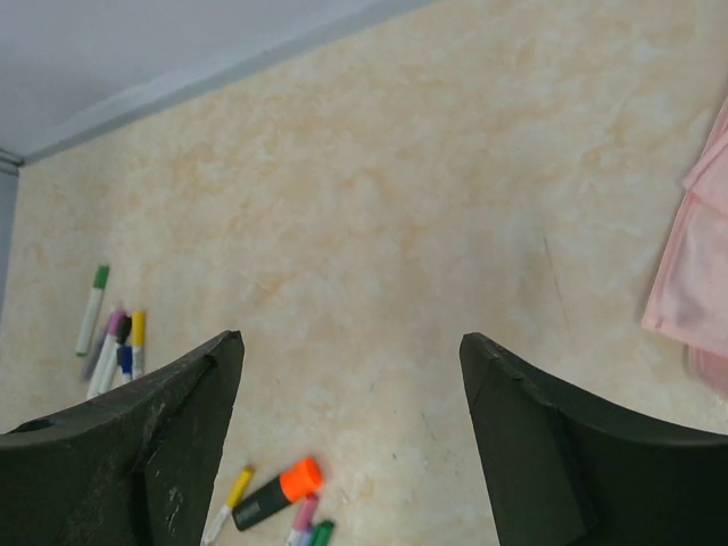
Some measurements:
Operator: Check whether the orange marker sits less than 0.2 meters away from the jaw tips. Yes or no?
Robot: No
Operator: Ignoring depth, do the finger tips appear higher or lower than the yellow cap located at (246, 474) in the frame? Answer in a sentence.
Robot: In the frame, the finger tips appear higher than the yellow cap located at (246, 474).
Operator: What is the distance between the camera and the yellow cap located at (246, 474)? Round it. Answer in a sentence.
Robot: Its depth is about 0.42 meters.
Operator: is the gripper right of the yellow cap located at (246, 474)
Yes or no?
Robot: Yes
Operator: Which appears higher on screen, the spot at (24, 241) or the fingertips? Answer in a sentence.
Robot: The spot at (24, 241) is higher in the picture.
